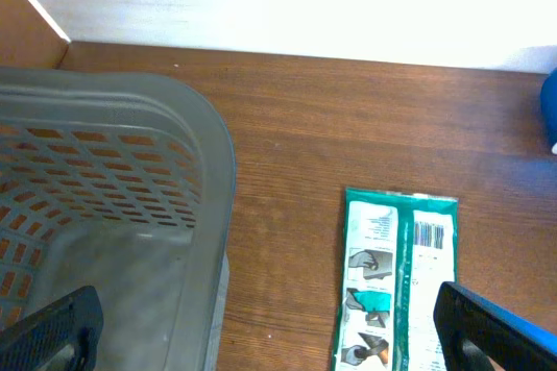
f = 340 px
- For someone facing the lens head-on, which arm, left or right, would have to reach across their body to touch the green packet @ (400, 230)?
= right
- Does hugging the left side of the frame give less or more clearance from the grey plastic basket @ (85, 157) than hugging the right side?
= less
